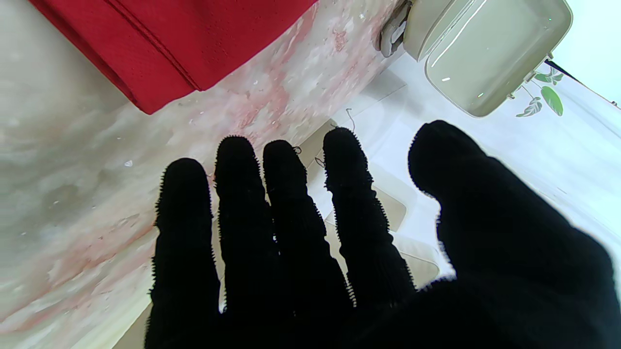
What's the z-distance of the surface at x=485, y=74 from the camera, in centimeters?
Somewhere near 56.9 centimeters.
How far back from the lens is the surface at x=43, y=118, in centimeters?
The camera is 12.5 centimeters from the surface at x=43, y=118.
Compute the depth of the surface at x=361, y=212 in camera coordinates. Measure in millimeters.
Roughly 108 millimeters.
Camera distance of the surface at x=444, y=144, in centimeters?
Approximately 7.6 centimeters.
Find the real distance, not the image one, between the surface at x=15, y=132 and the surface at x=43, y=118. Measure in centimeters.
Roughly 1.2 centimeters in a straight line.
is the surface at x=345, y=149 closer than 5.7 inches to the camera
Yes.
